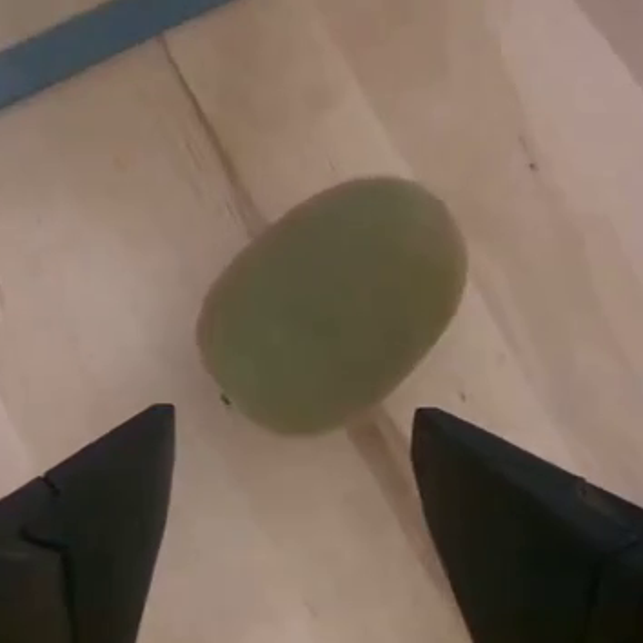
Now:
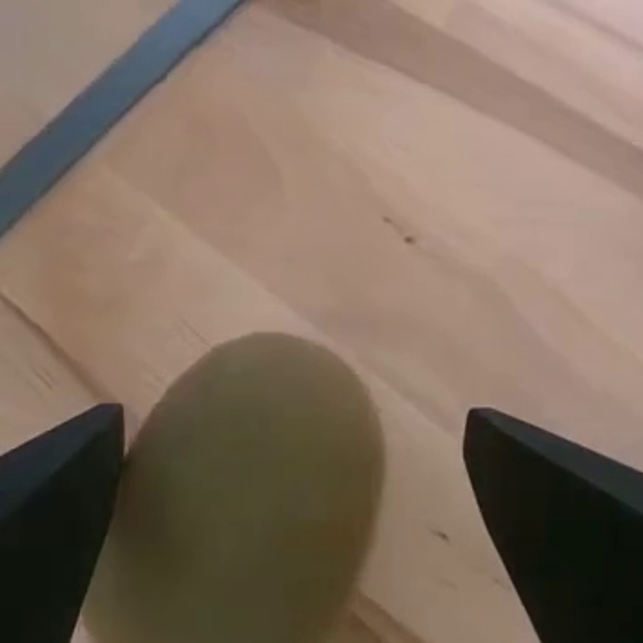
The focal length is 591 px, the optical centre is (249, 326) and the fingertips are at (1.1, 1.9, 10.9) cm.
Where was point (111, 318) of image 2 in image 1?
[267, 131]
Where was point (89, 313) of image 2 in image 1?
[250, 120]
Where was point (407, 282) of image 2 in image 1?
[517, 199]
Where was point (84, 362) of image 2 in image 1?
[231, 153]
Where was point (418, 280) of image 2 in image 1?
[526, 202]
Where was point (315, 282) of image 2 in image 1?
[445, 168]
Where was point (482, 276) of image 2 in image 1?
[575, 220]
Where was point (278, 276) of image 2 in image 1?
[418, 152]
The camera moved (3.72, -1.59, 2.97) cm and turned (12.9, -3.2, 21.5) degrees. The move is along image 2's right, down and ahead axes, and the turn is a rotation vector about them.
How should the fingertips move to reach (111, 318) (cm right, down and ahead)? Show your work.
In image 1: (267, 131)
Lens distortion: small
With the camera's turn undone = (267, 131) rotated by (-12.9, 3.2, -21.5) degrees = (252, 268)
Shift in x = 252 - 111 = 141 px
Pixels from centre = 252 - 249 = 3 px
Depth = (focal length * move right - pixels from centre * move ahead) / shift = (591 * 3.72 - 3 * 2.97) / 141 = (2198.52 - 8.91) / 141 = 2189.61 / 141 = 15.5 cm
Right of the camera = (x - centre x) * depth / focal length = (111 - 249) * 15.5 / 591 = -3.6 cm
Down from the camera = (y - centre y) * depth / focal length = (318 - 326) * 15.5 / 591 = -0.2 cm
From the fingertips = (right, down, depth) - fingertips = (-3.6, -0.2, 15.5) - (1.1, 1.9, 10.9) = (-4.7, -2.1, 4.6) cm
If I closed now, would that point be between the fingertips? no
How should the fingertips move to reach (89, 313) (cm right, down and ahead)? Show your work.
In image 1: (250, 120)
Lens distortion: small
With the camera's turn undone = (250, 120) rotated by (-12.9, 3.2, -21.5) degrees = (234, 265)
Shift in x = 234 - 89 = 145 px
Pixels from centre = 234 - 249 = -15 px
Depth = (focal length * move right - pixels from centre * move ahead) / shift = (591 * 3.72 - (-15) * 2.97) / 145 = (2198.52 - (-44.55)) / 145 = 2243.07 / 145 = 15.5 cm
Right of the camera = (x - centre x) * depth / focal length = (89 - 249) * 15.5 / 591 = -4.2 cm
Down from the camera = (y - centre y) * depth / focal length = (313 - 326) * 15.5 / 591 = -0.3 cm
From the fingertips = (right, down, depth) - fingertips = (-4.2, -0.3, 15.5) - (1.1, 1.9, 10.9) = (-5.3, -2.2, 4.6) cm
If I closed now, would that point be between the fingertips? no
